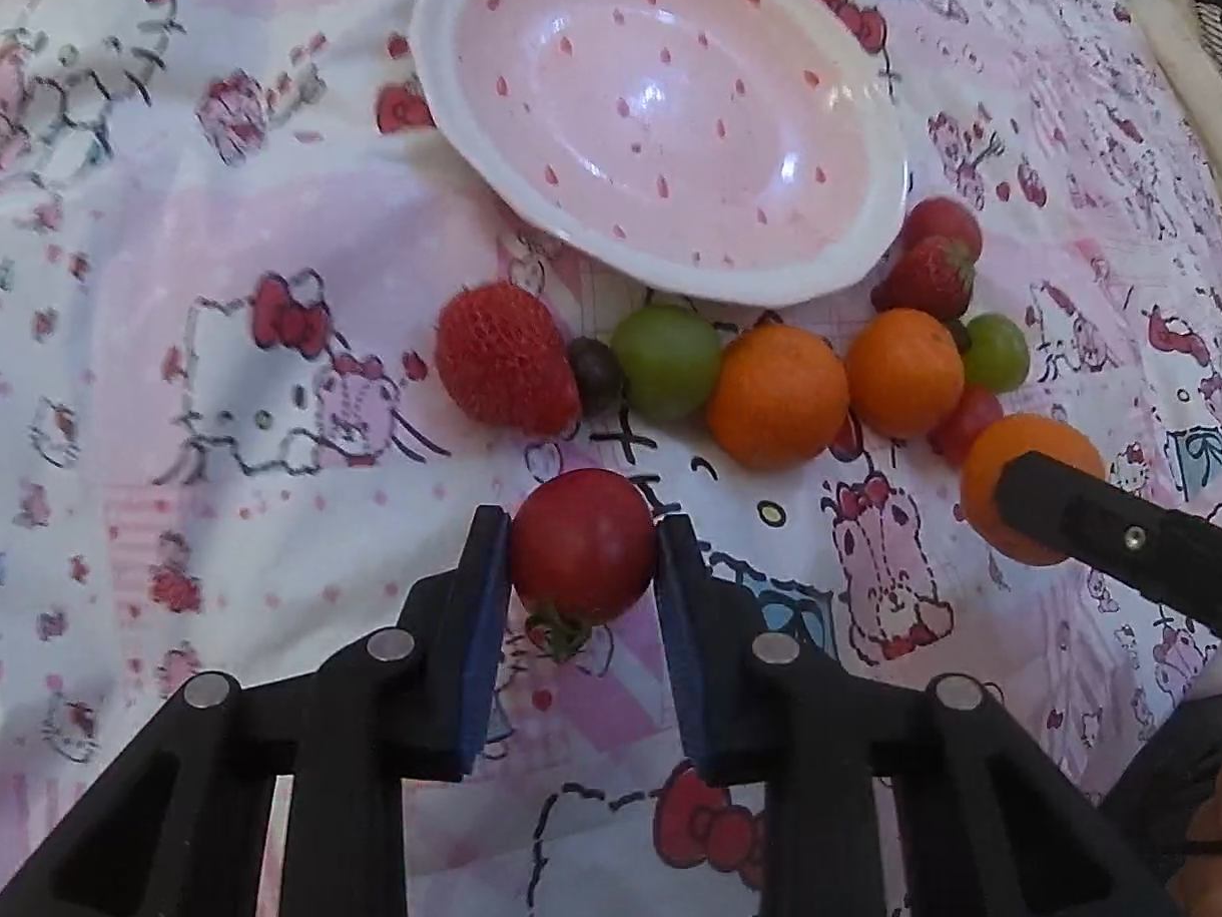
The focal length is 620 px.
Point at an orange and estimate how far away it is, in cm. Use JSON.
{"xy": [778, 406], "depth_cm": 16.3}
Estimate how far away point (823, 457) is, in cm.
18.7
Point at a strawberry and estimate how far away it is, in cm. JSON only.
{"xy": [929, 280], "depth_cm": 19.3}
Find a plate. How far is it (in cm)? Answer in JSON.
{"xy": [656, 98], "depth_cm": 22.5}
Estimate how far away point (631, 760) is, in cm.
12.8
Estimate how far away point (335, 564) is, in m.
0.139
